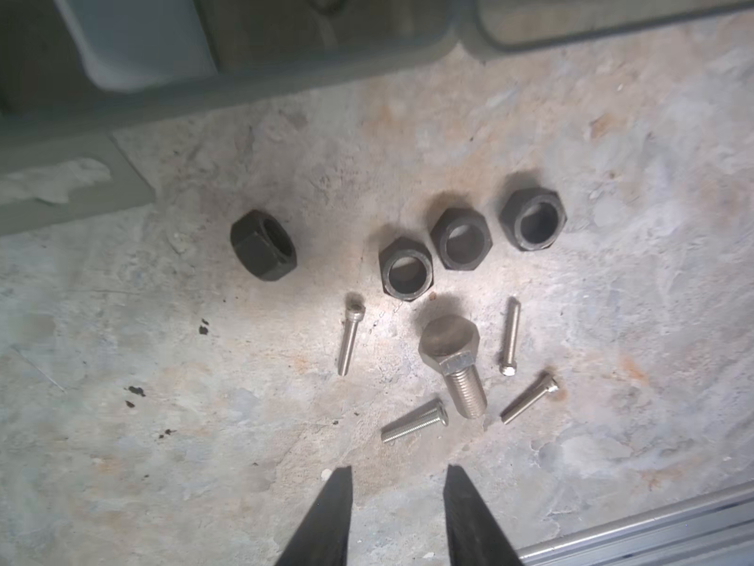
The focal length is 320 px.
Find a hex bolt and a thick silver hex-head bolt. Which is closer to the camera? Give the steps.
Hex bolt: at (548, 386), depth ≈ 16.4 cm
Thick silver hex-head bolt: at (450, 338), depth ≈ 13.4 cm
Depths: 13.4 < 16.4
Closer to the camera: thick silver hex-head bolt
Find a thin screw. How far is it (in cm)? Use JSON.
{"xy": [353, 311], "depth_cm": 13.7}
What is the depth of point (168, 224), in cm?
11.7
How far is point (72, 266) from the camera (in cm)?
11.9
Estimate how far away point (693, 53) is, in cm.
11.3
